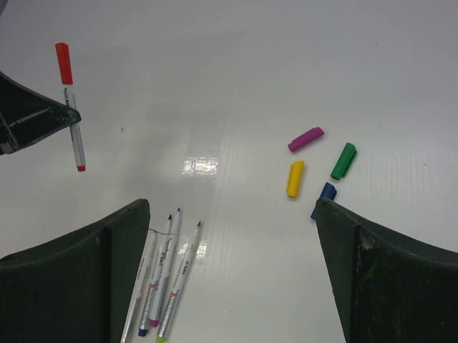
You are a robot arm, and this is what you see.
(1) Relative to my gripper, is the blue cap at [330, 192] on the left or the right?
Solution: right
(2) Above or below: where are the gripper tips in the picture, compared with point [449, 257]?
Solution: above
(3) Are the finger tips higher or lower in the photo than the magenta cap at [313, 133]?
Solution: lower
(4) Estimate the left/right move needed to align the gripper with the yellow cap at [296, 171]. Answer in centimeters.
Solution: 7.1 right
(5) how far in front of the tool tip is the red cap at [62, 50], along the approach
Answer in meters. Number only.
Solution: 0.201
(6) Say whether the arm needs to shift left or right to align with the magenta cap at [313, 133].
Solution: right
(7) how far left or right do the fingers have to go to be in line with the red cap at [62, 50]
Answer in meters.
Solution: 0.176 left
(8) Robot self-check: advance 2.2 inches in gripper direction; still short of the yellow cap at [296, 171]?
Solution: yes
